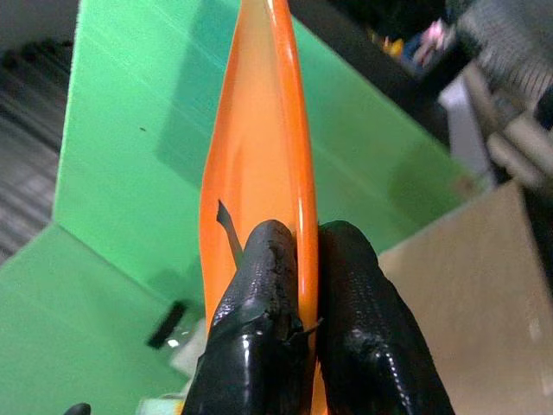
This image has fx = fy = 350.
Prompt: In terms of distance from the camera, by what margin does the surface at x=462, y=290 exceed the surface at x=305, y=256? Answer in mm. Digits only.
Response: 223

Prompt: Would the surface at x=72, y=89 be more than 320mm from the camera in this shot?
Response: Yep.

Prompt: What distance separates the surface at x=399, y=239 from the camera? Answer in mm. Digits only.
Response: 406

